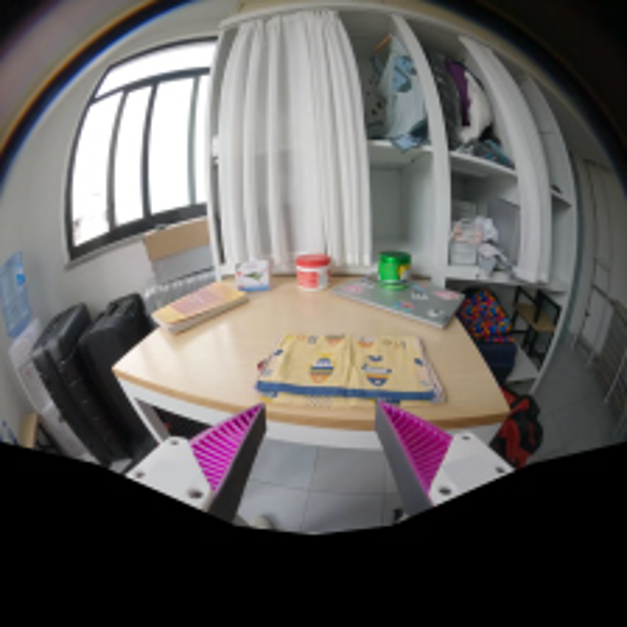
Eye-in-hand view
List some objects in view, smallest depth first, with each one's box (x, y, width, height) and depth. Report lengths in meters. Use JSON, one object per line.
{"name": "folded yellow cloth", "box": [258, 333, 181, 67], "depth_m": 0.361}
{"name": "gray laptop", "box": [333, 274, 132, 53], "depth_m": 0.533}
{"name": "green container", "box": [378, 252, 33, 31], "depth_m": 0.604}
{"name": "yellow book", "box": [151, 283, 98, 50], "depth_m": 0.616}
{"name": "red and white container", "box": [297, 255, 33, 36], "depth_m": 0.660}
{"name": "small white box", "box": [235, 260, 34, 31], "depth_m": 0.699}
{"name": "small white box", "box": [451, 241, 28, 25], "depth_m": 0.717}
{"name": "colorful backpack", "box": [456, 288, 56, 56], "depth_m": 0.850}
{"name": "cardboard box", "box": [143, 218, 67, 45], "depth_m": 0.939}
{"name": "small white box", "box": [451, 199, 28, 22], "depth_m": 0.990}

